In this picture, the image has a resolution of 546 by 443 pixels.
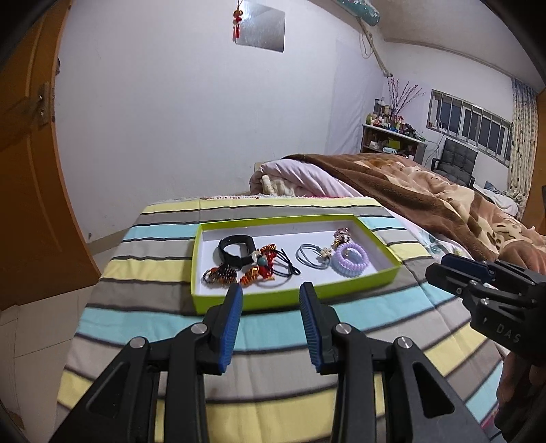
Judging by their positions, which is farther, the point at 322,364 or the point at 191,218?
the point at 191,218

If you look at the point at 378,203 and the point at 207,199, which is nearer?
the point at 207,199

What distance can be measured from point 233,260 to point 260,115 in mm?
1313

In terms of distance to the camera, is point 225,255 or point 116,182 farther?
point 116,182

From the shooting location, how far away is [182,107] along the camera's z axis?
95.1 centimetres

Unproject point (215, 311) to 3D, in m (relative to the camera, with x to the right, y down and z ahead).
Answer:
(-0.026, 0.037, 0.093)

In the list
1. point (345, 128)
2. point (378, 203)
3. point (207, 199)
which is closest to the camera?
point (207, 199)

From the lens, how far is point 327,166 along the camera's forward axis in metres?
0.71

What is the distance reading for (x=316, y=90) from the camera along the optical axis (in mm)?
1415

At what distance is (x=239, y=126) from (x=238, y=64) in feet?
1.43

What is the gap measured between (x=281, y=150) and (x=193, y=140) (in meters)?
0.70

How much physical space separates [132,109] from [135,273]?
1038mm

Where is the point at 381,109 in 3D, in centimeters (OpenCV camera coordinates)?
(137.9, -152.8, 197.0)

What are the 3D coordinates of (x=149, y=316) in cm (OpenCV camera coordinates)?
(-14.0, 9.6, 20.3)

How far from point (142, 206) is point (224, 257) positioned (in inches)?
43.35

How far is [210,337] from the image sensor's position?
76mm

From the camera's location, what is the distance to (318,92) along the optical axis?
4.700 ft

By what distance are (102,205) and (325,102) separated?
1864 millimetres

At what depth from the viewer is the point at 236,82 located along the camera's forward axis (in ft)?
3.43

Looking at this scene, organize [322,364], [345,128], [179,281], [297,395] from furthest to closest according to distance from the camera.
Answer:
[345,128] → [179,281] → [297,395] → [322,364]

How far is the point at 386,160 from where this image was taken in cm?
104.7

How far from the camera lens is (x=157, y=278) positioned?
25.3 cm

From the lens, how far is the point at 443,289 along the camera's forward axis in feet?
0.39
